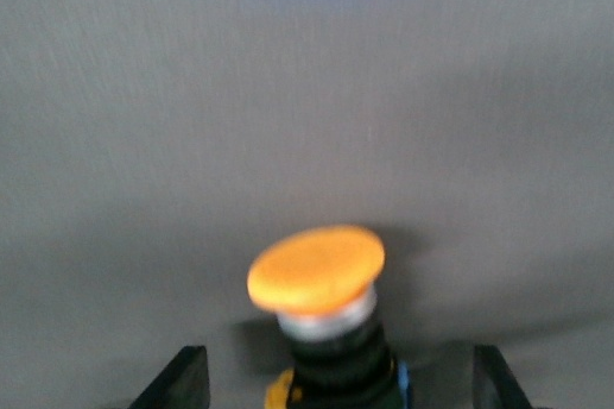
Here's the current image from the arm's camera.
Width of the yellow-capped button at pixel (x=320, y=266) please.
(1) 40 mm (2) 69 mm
(1)
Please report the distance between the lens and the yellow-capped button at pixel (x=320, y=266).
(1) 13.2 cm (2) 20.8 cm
(1)
